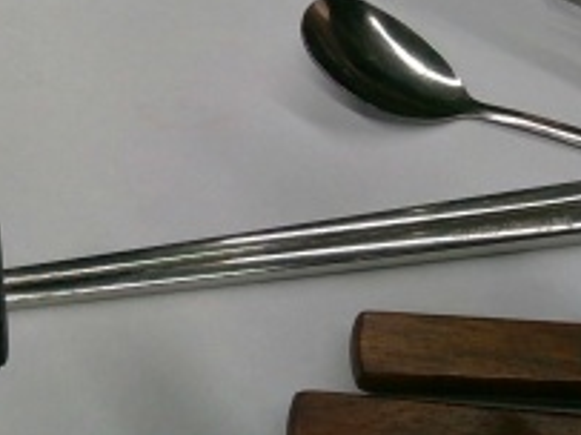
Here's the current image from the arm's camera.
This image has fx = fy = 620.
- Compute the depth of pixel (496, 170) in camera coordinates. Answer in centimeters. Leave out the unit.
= 16.1
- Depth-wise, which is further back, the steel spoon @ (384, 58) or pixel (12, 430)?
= steel spoon @ (384, 58)
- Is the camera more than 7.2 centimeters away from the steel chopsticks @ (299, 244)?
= yes
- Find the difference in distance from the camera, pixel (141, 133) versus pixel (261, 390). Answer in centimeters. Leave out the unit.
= 4.6
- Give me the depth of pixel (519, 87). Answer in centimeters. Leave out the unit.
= 17.7
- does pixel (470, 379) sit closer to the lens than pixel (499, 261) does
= yes
